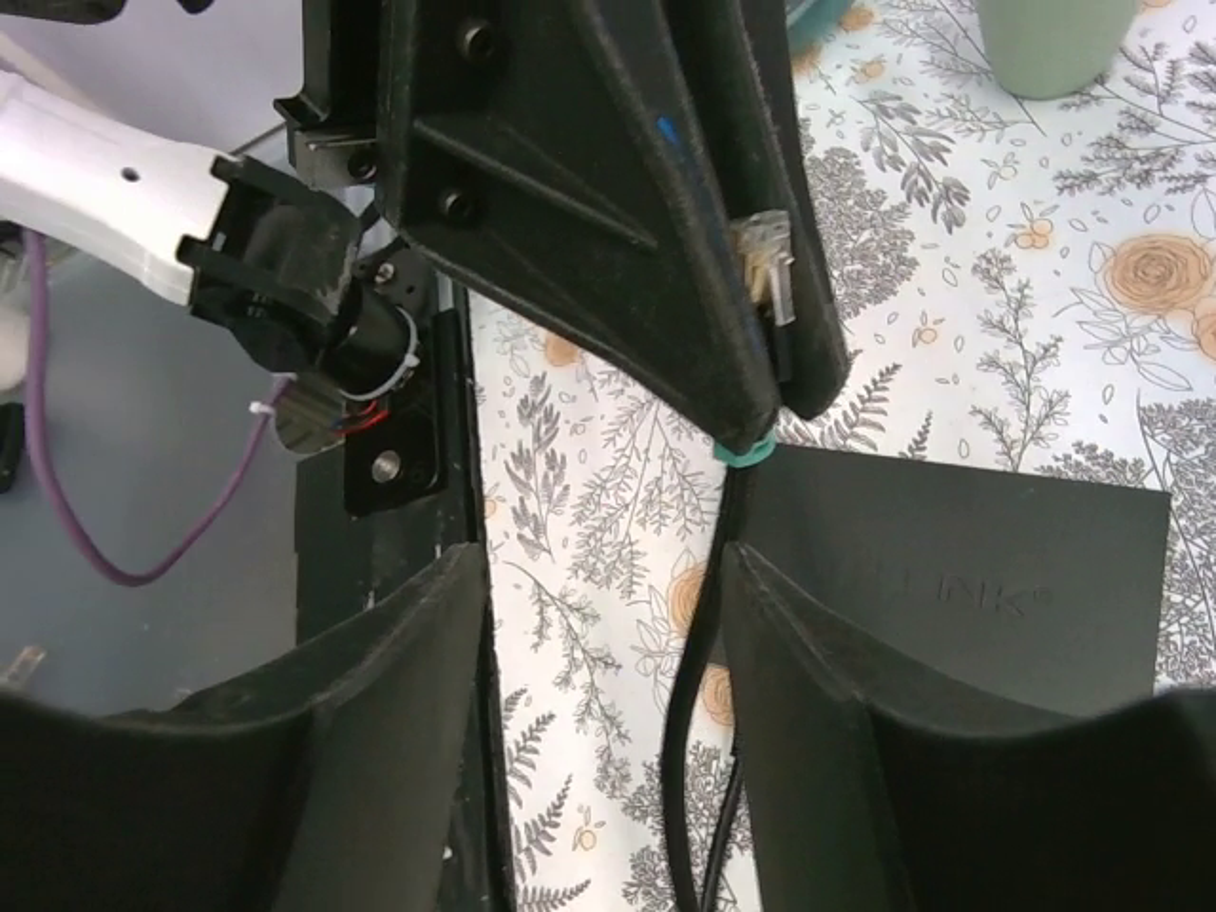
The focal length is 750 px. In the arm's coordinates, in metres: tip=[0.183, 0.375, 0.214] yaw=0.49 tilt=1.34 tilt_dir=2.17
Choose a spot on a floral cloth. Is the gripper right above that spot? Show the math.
Floral cloth: at (1023, 247)
Going straight down, the gripper lands at: (791, 695)
Gap right in the picture ~ 0.128 m
Gap up in the picture ~ 0.191 m
Picture right, in the arm's axes = (cos(yaw), sin(yaw)) = (cos(0.49), sin(0.49)) = (0.882, 0.471)
Picture up, in the arm's axes = (-sin(yaw), cos(yaw)) = (-0.471, 0.882)
Move = gap right * picture right + gap up * picture up = 0.128 * (0.882, 0.471) + 0.191 * (-0.471, 0.882) = (0.023, 0.229) m
Target = tip + move = (0.183, 0.375) + (0.023, 0.229) = (0.206, 0.604) m
Distance to move = sqrt(0.023**2 + 0.229**2) = 0.230 m
Lined up (within 0.02 m)? 0.230 >= 0.02, so no
